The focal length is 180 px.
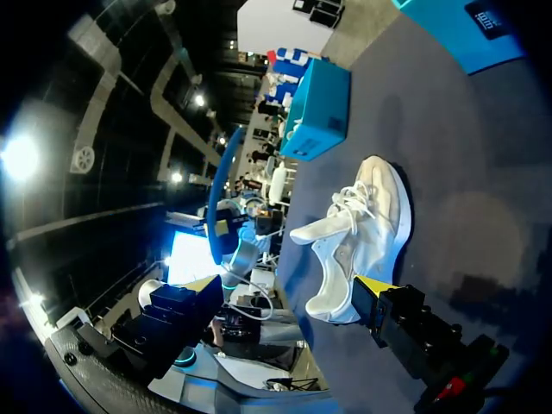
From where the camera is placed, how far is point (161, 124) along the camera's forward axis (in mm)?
4380

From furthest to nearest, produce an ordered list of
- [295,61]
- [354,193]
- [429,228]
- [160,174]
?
1. [160,174]
2. [295,61]
3. [354,193]
4. [429,228]

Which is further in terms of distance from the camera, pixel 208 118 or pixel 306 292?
pixel 208 118

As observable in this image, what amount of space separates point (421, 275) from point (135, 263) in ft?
23.467

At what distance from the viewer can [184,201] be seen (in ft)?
21.428

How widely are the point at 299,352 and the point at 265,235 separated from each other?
1981 mm

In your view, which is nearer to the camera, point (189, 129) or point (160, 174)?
point (160, 174)

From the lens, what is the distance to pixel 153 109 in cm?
370.1

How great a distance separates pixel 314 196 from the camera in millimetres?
682

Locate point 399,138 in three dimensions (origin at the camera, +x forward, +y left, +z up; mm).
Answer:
(271, -207, 137)

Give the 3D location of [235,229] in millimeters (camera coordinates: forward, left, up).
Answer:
(413, 125, -42)

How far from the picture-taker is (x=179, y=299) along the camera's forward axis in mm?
65

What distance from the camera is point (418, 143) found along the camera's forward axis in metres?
0.224

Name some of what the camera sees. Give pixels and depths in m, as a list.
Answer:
- shoe (357,234): 0.228 m

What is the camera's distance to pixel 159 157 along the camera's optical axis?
4.820 meters

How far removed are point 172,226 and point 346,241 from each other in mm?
7511

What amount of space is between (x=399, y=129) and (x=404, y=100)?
0.221 feet

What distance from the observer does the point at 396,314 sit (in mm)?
56
